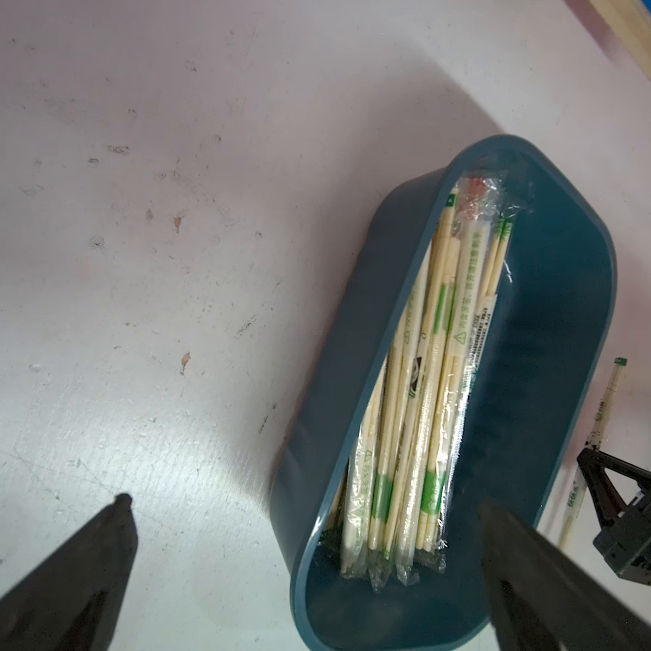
What's the straight-line gap from fingertip to the dark teal storage box at [555, 304] (cm)?
Answer:
24.3 cm
